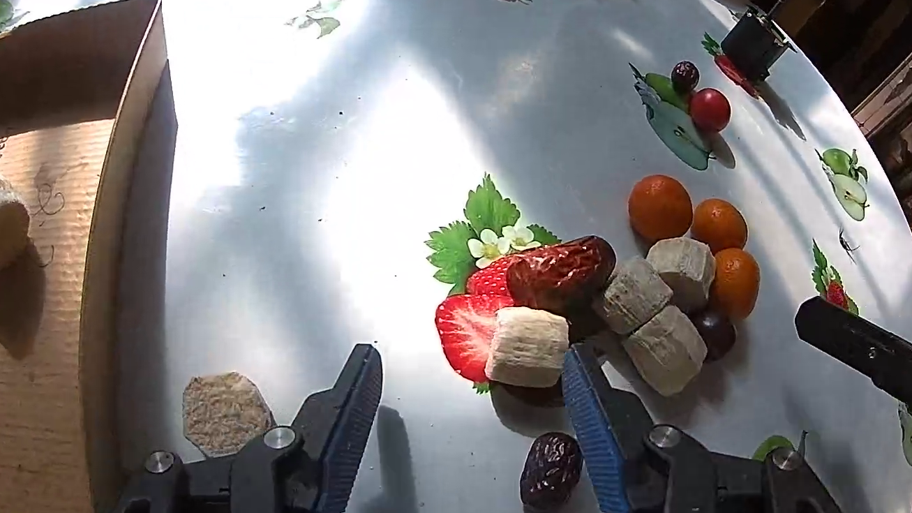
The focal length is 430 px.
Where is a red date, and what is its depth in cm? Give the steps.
Position in the image: (562, 269)
Edge pixels: (538, 247), (589, 301)
Size in the image = √((589 − 538)² + (301 − 247)²) = 74 px
Actual size ≈ 2.6 cm
Distance = focal length × actual size ÷ size in the image = 430 × 2.6 ÷ 74 = 15.1 cm
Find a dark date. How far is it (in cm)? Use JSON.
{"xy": [550, 470], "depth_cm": 11.5}
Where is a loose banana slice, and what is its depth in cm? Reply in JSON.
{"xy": [224, 414], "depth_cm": 9.6}
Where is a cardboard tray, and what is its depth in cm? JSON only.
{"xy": [140, 100], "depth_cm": 12.7}
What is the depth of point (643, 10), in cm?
33.5
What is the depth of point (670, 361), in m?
0.14
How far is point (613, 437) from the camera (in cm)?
7.5
